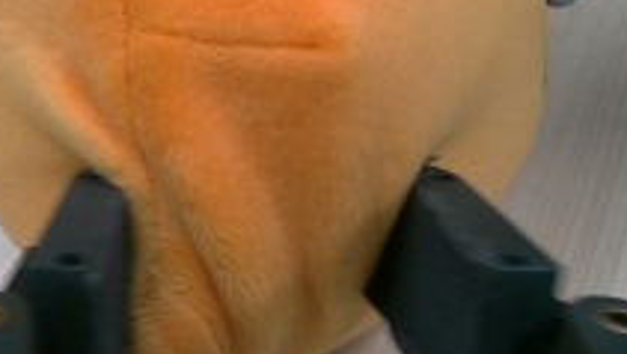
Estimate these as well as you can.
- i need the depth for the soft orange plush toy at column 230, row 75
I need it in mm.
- Maybe 78 mm.
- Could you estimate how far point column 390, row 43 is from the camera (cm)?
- I'd estimate 8.8 cm.
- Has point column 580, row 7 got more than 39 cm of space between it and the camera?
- Nope
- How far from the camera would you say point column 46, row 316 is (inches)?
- The depth is 2.7 in.
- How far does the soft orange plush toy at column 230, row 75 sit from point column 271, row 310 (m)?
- 0.033 m or so.
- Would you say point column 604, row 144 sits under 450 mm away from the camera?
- Yep
